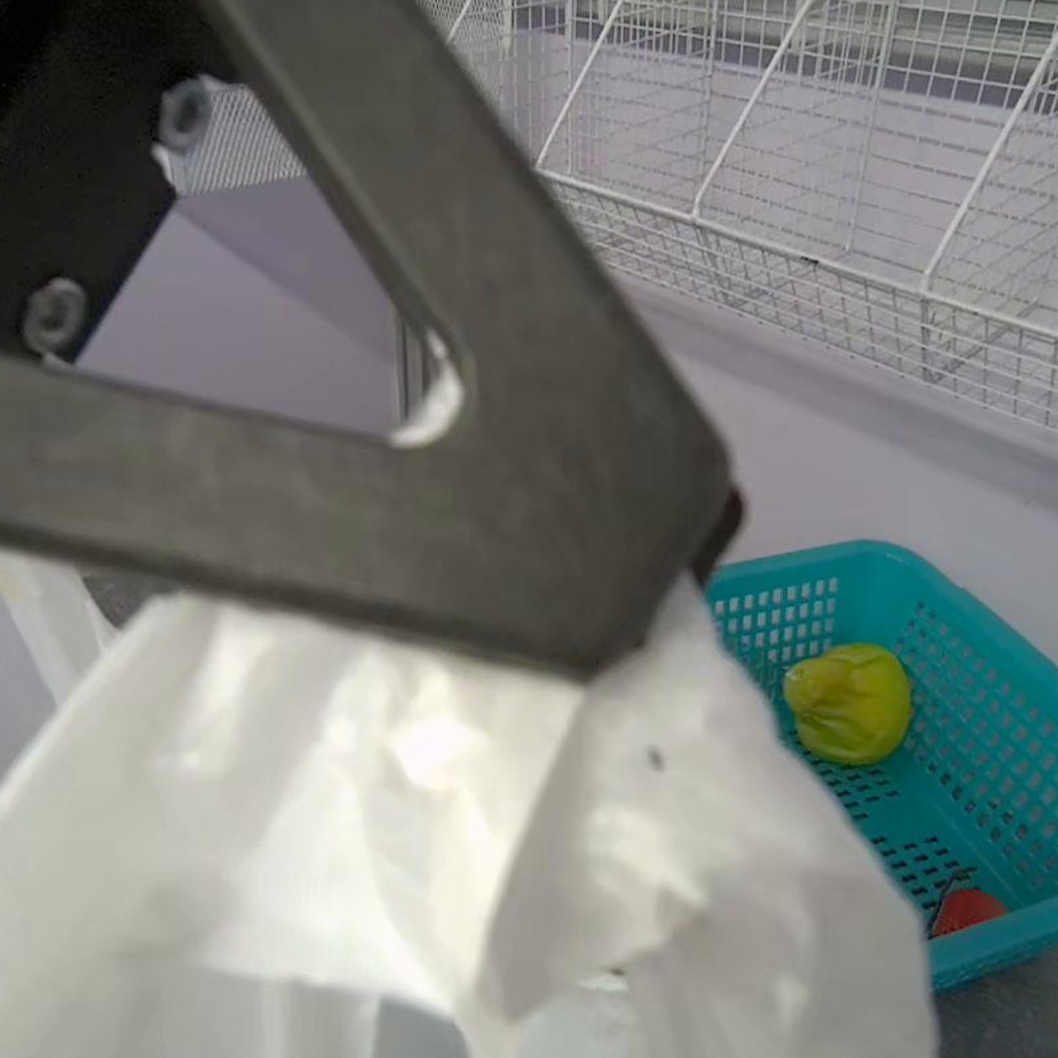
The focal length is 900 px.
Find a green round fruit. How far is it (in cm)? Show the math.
Location: (851, 700)
Edge pixels: (833, 646), (872, 766)
Size in the image = √((872 − 833)² + (766 − 646)²) = 126 px
Physical size ≈ 7.4 cm
Distance from the camera = focal length × physical size / size in the image = 900 × 7.4 / 126 = 52.9 cm
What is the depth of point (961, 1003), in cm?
46.3
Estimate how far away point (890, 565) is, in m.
0.58
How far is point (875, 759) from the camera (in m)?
0.56
